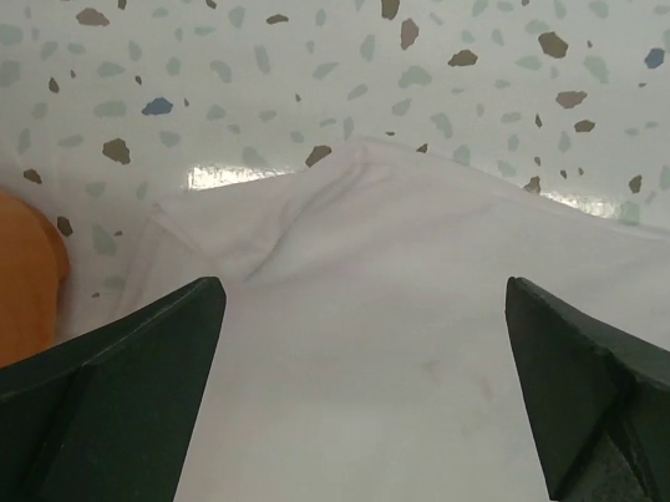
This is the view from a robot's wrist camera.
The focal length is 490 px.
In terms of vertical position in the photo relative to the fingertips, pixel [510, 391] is further down.
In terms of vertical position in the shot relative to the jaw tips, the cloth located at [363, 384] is further down.
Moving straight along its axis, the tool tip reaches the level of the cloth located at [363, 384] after 43 mm.
